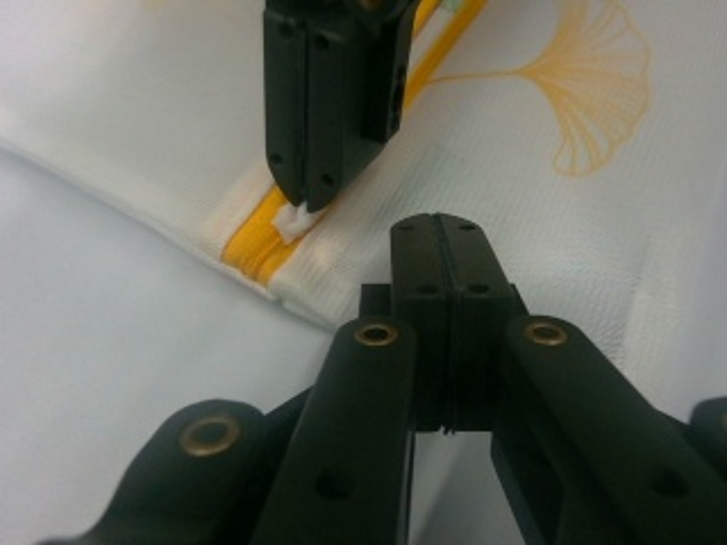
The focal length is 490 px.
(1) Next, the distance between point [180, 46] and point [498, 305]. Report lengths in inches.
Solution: 5.5 inches.
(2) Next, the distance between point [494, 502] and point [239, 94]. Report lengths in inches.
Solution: 4.9 inches.
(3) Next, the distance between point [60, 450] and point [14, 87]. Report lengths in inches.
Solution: 4.2 inches.
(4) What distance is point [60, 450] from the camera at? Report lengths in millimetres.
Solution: 102 millimetres.
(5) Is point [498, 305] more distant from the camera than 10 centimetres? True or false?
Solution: False.
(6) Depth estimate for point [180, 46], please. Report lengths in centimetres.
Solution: 15.4 centimetres.
